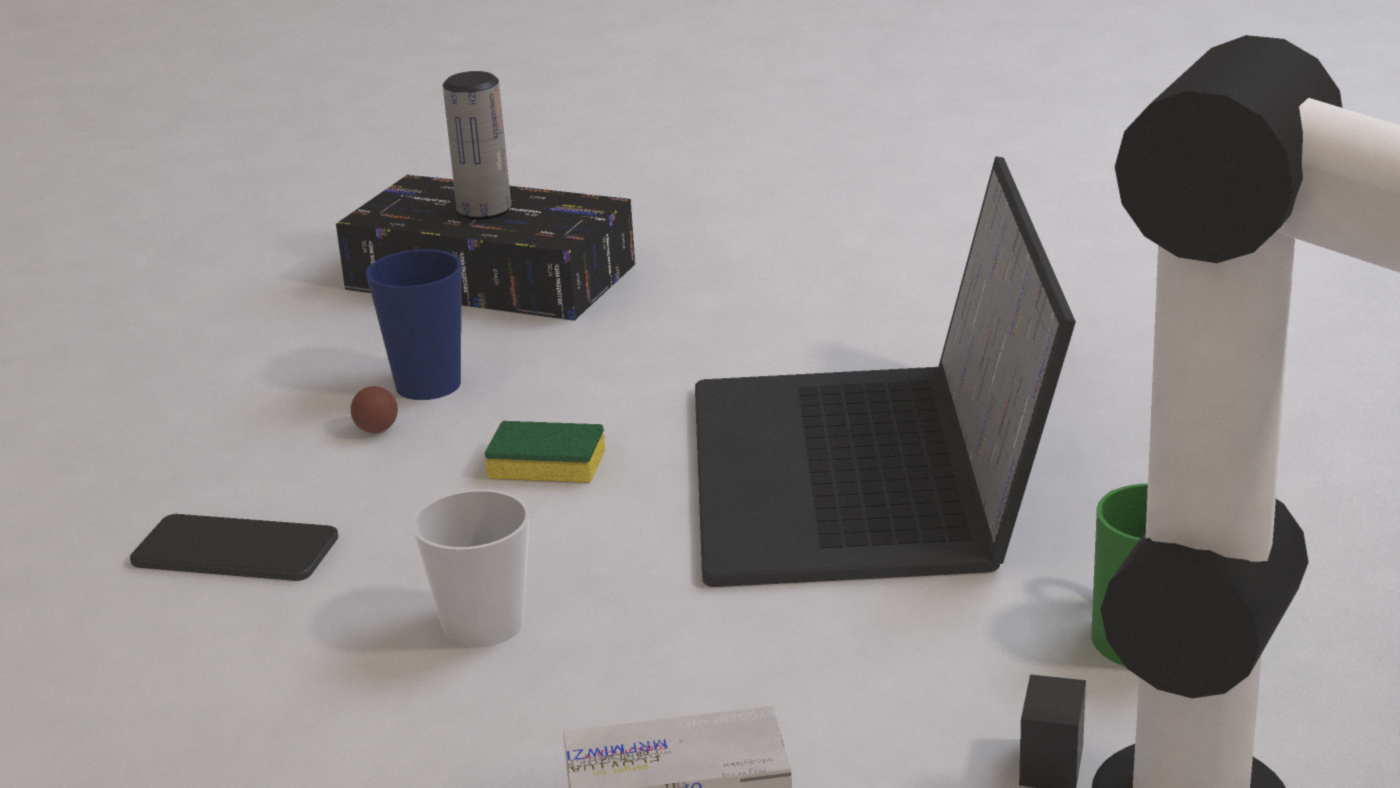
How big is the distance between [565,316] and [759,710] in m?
0.759

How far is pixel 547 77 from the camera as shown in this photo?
2566 mm

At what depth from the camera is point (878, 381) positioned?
1735 mm

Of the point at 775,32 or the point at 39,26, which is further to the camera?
the point at 39,26

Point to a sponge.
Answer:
(545, 451)

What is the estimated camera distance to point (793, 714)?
133.6 centimetres

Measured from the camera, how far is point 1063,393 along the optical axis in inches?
67.88

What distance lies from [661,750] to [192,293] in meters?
1.003

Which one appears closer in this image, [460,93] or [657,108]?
[460,93]

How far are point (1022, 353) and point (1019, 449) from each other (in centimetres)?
7.7

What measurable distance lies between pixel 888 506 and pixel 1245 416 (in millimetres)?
527

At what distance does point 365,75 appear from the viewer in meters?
2.611

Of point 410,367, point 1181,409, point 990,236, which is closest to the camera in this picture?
point 1181,409

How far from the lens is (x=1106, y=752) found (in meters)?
1.284

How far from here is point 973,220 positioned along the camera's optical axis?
2.075 metres

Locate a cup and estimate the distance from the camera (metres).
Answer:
[420, 320], 1.730 metres

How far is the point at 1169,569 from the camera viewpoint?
3.536ft

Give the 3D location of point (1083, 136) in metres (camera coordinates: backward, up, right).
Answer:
(-2.278, 0.288, 0.429)

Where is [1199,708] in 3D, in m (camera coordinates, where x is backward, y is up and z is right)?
(-1.124, -0.174, 0.276)
